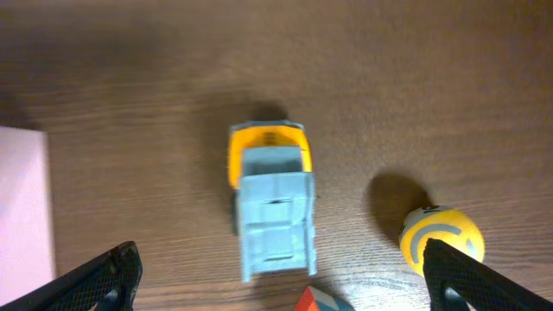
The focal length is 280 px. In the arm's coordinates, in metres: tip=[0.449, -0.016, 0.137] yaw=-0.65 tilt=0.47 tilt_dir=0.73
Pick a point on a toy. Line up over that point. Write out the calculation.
Toy: pixel (271, 180)
Where the gripper would land: (262, 215)
Offset right in the picture ≈ 0.005 m
Offset up in the picture ≈ 0.021 m
Picture right, in the arm's axes = (cos(yaw), sin(yaw)) = (cos(-0.65), sin(-0.65)) = (0.796, -0.605)
Picture up, in the arm's axes = (-sin(yaw), cos(yaw)) = (0.605, 0.796)
Move = offset right · picture right + offset up · picture up = 0.005 · (0.796, -0.605) + 0.021 · (0.605, 0.796) = (0.017, 0.014) m
Target = tip + move = (0.449, -0.016) + (0.017, 0.014) = (0.466, -0.002) m
Distance to move = √(0.017² + 0.014²) = 0.022 m
Lined up to begin with (within 0.02 m)? 0.022 ≥ 0.02, so no
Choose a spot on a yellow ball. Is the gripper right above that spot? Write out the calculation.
Yellow ball: pixel (438, 223)
Where the gripper would land: (262, 215)
Offset right in the picture ≈ 0.130 m
Offset up in the picture ≈ -0.011 m
Picture right, in the arm's axes = (cos(yaw), sin(yaw)) = (cos(-0.65), sin(-0.65)) = (0.796, -0.605)
Picture up, in the arm's axes = (-sin(yaw), cos(yaw)) = (0.605, 0.796)
Move = offset right · picture right + offset up · picture up = 0.130 · (0.796, -0.605) + (-0.011) · (0.605, 0.796) = (0.097, -0.087) m
Target = tip + move = (0.449, -0.016) + (0.097, -0.087) = (0.546, -0.103) m
Distance to move = √(0.097² + (-0.087)²) = 0.130 m
Lined up (within 0.02 m)? 0.130 ≥ 0.02, so no
